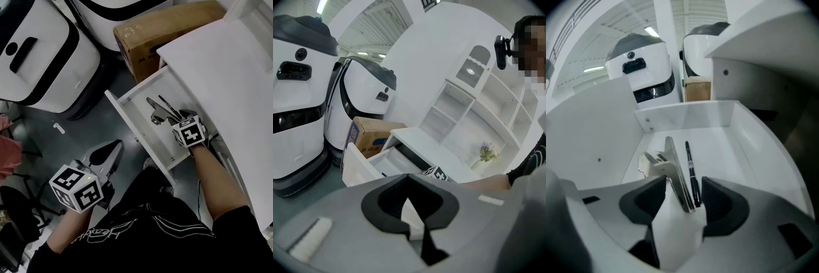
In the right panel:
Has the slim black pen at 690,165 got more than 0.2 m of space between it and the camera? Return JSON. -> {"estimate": false}
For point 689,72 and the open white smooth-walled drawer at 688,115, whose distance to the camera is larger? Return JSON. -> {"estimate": "point 689,72"}
